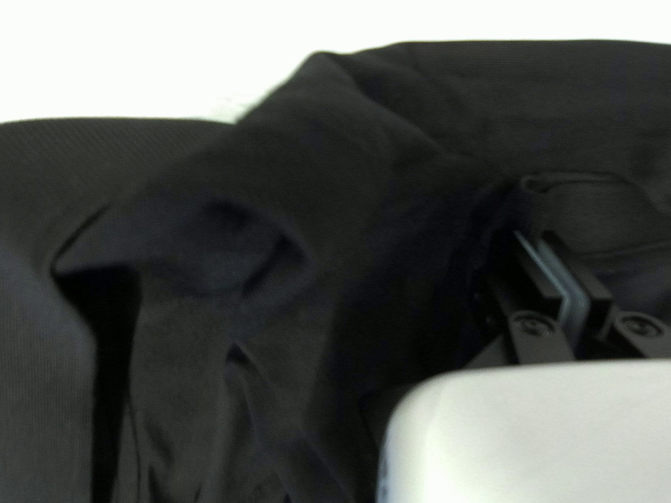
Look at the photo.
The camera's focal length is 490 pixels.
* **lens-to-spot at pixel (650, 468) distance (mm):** 62
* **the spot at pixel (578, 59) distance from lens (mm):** 168
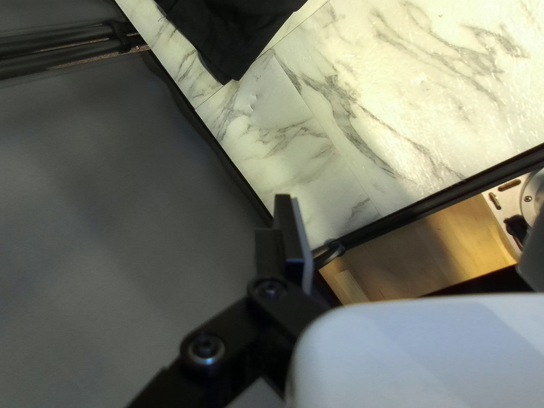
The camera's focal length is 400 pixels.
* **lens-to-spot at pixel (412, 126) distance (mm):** 592
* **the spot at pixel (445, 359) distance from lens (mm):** 73
